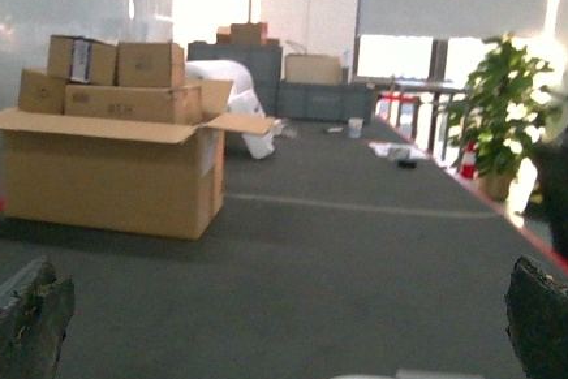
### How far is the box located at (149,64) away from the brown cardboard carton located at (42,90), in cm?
Around 24.8 centimeters, point to point.

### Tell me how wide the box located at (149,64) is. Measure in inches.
About 3.7 inches across.

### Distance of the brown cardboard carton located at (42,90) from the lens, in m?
The camera is 1.169 meters from the brown cardboard carton located at (42,90).

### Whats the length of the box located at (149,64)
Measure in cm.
I'd say 15.0 centimeters.

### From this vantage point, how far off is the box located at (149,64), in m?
Looks like 1.151 meters.

